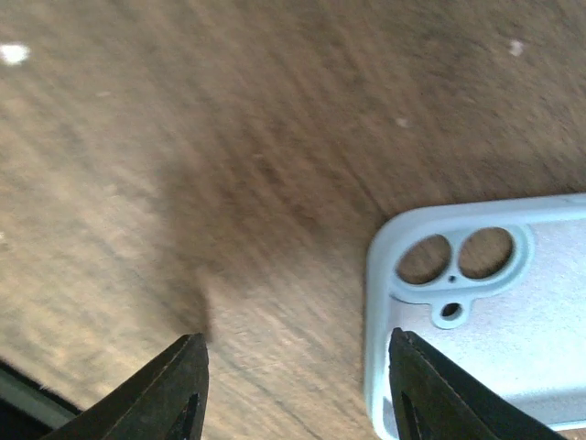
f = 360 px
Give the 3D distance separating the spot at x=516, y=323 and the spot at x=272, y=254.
3 in

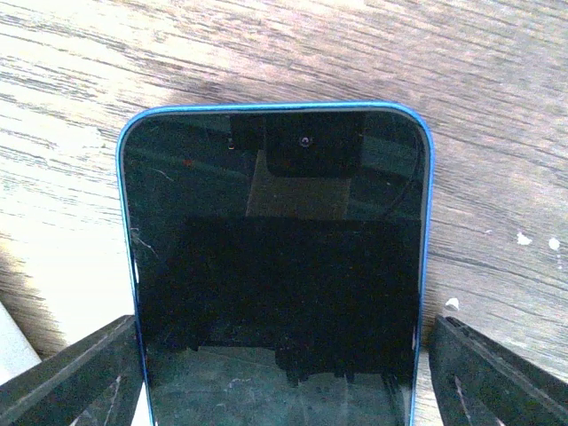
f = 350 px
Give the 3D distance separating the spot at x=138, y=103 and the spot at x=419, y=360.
4 in

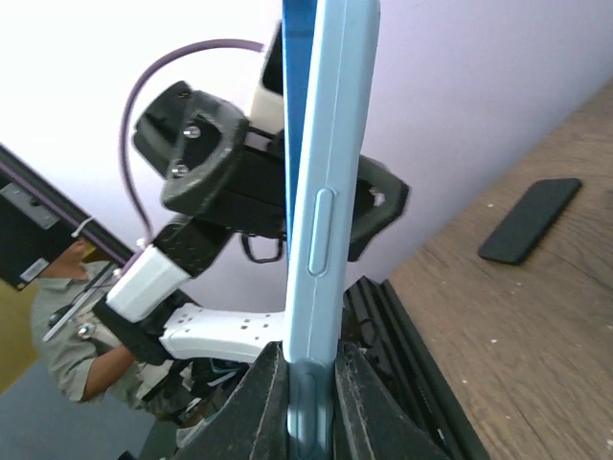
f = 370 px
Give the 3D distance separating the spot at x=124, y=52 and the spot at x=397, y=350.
25 in

